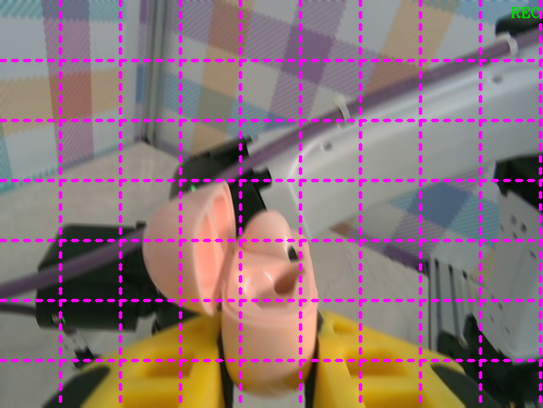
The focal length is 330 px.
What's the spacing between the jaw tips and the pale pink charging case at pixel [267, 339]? 3.1 cm
